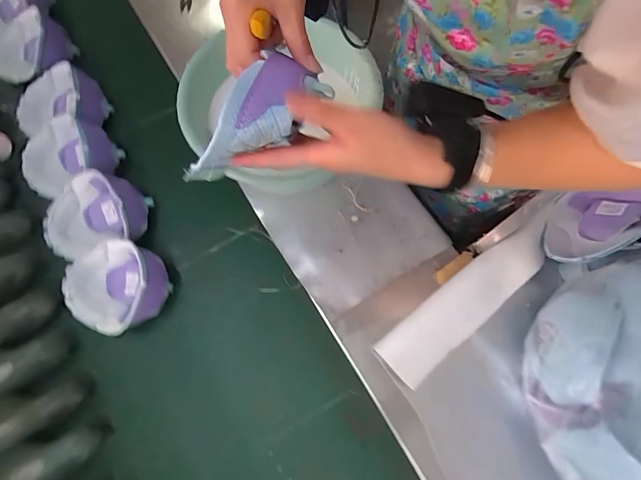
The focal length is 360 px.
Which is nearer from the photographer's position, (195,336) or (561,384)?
(561,384)

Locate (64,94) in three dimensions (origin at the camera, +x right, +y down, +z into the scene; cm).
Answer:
(-48.7, -27.7, 69.3)

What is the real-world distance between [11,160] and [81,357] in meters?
0.411

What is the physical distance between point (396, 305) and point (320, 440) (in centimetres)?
23.1

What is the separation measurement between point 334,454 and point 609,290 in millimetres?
427

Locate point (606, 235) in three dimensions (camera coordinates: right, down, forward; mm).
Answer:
(410, -7, 521)

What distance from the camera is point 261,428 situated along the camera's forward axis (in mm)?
551

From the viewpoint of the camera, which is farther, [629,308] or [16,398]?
[16,398]

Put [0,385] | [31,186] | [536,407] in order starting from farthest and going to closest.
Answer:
1. [31,186]
2. [0,385]
3. [536,407]

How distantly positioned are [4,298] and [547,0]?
2.468 feet

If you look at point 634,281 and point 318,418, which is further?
point 318,418

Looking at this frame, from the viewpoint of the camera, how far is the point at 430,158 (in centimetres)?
29.5

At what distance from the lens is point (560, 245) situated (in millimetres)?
546

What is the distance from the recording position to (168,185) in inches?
26.53

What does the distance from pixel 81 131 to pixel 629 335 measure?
83.3 cm

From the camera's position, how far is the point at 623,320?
1.304ft

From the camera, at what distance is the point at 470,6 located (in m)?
0.247

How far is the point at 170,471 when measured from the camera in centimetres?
52.9

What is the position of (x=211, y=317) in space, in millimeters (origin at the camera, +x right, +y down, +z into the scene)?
(-183, 130, 612)

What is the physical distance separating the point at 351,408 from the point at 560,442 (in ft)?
0.861

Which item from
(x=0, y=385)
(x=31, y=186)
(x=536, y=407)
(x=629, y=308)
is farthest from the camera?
(x=31, y=186)

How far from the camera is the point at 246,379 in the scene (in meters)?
0.584

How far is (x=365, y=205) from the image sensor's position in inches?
24.70
